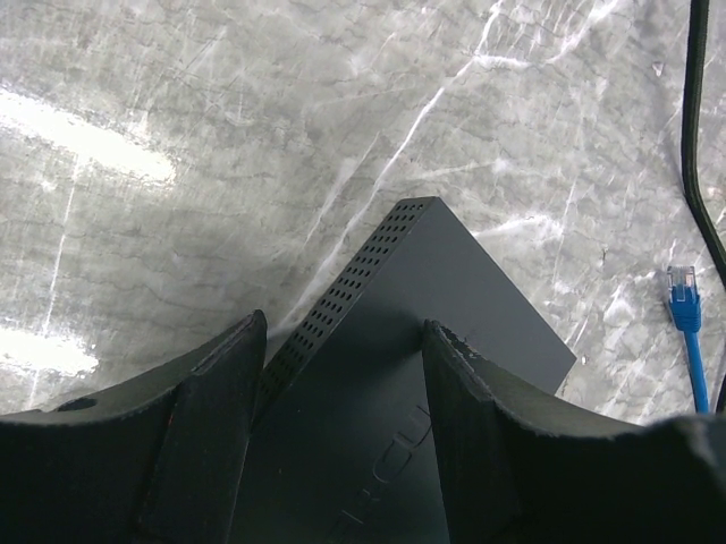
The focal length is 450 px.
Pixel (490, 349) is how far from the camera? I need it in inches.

6.6 inches

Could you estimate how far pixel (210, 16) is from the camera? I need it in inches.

5.4 inches

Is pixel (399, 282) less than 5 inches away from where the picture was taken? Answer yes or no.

no

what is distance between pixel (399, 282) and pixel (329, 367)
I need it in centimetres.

3.6 centimetres

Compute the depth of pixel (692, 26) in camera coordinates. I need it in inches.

8.0 inches

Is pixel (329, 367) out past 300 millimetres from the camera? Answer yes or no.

no

